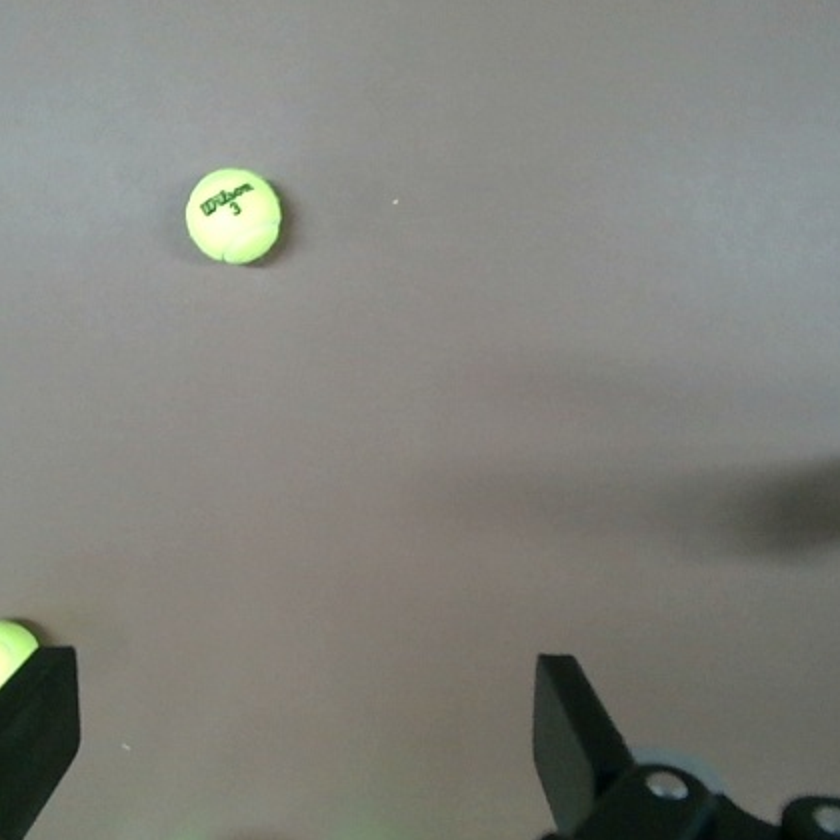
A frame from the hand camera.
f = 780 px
Looking at this photo, what's the depth of the ball at (233, 211)? -> Roughly 54.6 cm from the viewpoint.
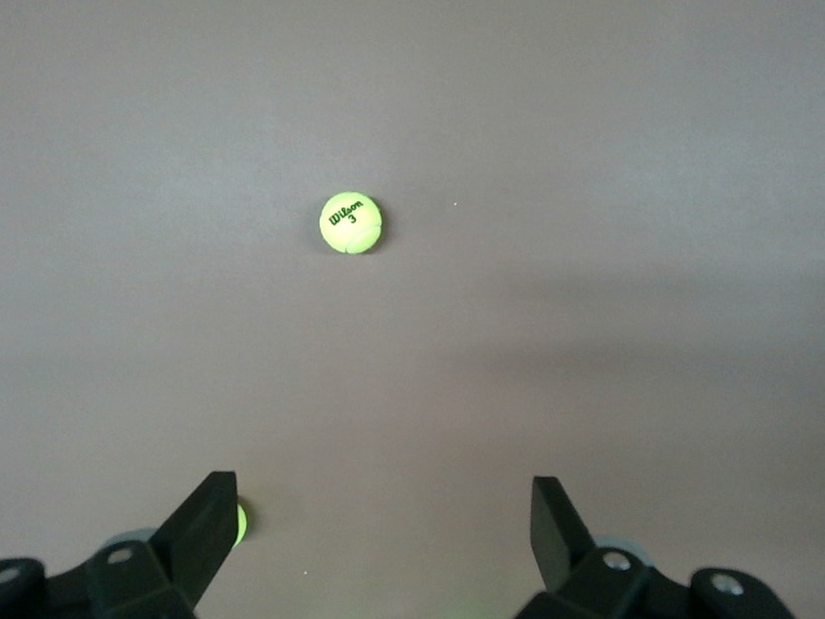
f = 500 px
Looking at this photo, what's the depth of the ball at (351, 216)? -> Roughly 53.7 cm from the viewpoint.
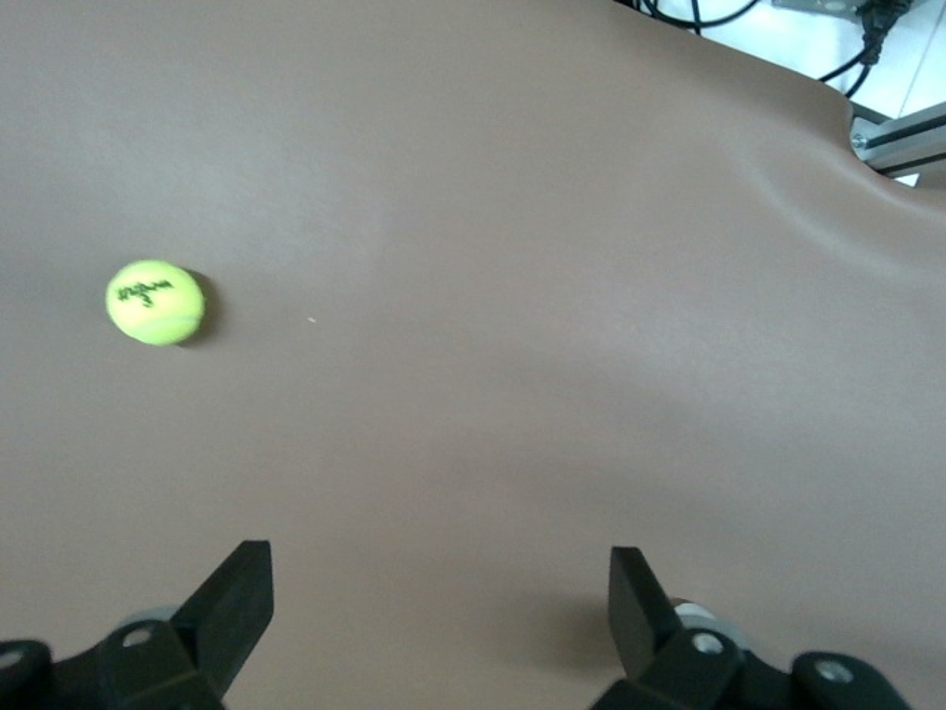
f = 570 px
Looking at this photo, what's the depth of the ball at (152, 296)? -> Roughly 44.6 cm from the viewpoint.
